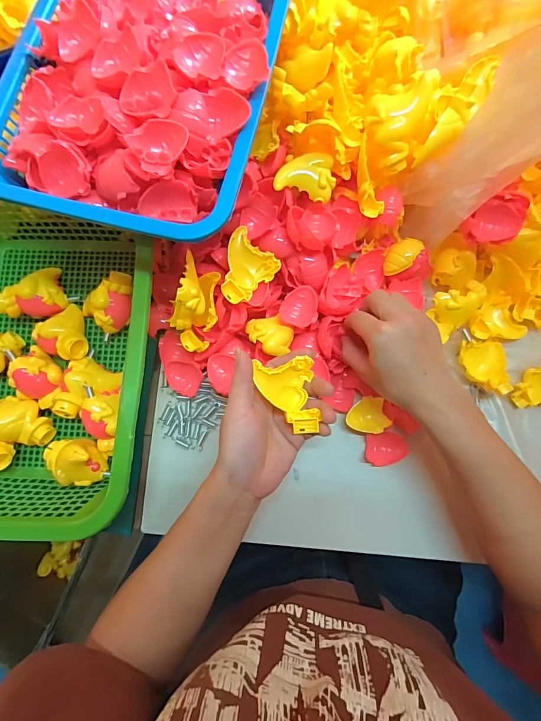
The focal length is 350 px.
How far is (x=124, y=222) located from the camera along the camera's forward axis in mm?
290

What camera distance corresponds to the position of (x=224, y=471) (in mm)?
288

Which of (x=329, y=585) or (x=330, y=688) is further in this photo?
(x=329, y=585)

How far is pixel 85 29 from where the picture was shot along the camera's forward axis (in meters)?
0.306

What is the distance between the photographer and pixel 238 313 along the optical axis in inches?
14.61

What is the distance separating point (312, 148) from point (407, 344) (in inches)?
8.85

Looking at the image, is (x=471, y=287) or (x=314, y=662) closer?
(x=314, y=662)

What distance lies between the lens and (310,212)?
0.365 meters

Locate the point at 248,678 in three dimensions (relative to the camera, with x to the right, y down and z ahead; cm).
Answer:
(-1.6, 22.3, 24.9)

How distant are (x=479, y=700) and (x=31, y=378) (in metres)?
0.471

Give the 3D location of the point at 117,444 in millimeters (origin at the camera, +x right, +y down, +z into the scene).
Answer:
(-137, 75, 317)

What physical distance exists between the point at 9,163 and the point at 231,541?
1.227ft

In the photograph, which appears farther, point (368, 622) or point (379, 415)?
point (379, 415)

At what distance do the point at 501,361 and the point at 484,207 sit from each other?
0.163 m

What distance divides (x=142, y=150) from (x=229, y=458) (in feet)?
0.826

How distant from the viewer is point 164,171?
0.275m

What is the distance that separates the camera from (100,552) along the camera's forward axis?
0.788 metres

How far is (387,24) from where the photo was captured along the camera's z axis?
361mm

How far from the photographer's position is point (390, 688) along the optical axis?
9.72 inches

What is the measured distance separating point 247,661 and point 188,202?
359 mm

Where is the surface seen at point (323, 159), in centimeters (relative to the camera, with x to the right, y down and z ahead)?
(5.2, -19.7, 34.6)

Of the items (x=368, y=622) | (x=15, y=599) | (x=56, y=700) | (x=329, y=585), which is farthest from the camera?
(x=15, y=599)

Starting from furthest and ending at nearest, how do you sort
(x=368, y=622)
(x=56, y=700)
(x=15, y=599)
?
(x=15, y=599) > (x=368, y=622) > (x=56, y=700)
